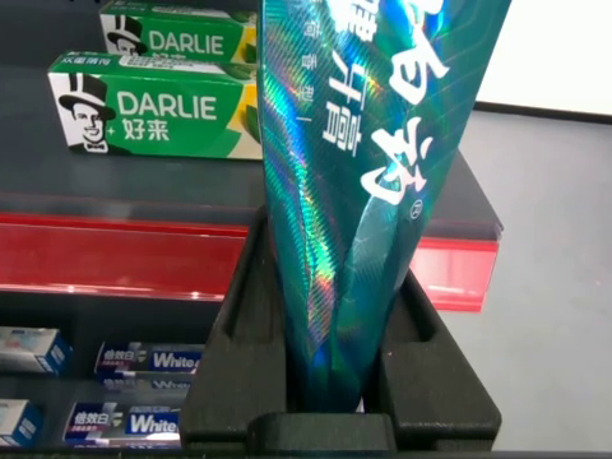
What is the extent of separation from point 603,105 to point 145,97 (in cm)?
278.4

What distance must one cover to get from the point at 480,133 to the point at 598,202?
0.59 metres

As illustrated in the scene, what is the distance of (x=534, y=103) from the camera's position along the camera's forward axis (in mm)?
2387

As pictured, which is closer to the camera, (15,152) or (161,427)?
(15,152)

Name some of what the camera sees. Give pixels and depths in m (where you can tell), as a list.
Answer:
- green boxes [154, 101]: 0.214 m
- teal holographic toothpaste box [371, 140]

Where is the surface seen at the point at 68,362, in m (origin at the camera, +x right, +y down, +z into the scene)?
(-0.340, 0.191, 0.574)

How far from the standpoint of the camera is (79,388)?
1.820 ft

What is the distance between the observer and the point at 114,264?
20.6 cm

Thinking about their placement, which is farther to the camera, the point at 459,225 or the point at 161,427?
the point at 161,427

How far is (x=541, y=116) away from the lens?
2246mm

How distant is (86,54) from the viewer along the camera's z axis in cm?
21.4

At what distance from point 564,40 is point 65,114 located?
8.076 ft

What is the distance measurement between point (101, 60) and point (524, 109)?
2558mm

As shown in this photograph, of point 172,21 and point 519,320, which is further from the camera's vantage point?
point 519,320

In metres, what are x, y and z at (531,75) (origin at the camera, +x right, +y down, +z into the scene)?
(1.202, -0.823, 2.269)

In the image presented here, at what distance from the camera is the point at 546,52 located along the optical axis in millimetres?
2163

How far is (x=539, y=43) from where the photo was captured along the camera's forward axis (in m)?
2.11

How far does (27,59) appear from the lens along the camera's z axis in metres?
0.30
